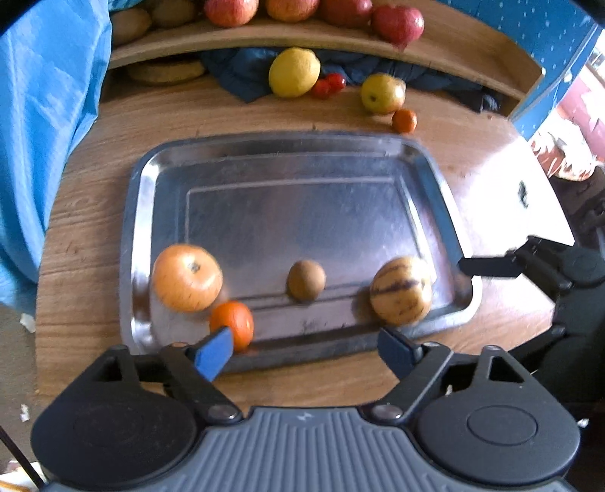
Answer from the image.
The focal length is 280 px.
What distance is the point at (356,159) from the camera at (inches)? The point at (356,159) sits about 10.4 inches away.
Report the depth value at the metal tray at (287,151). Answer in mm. 252 millimetres, roughly.
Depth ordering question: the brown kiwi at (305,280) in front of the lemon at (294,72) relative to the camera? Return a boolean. true
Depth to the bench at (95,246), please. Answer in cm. About 19.3 centimetres.
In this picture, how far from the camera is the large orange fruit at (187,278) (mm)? About 162 millimetres.
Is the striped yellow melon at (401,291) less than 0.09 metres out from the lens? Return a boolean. false
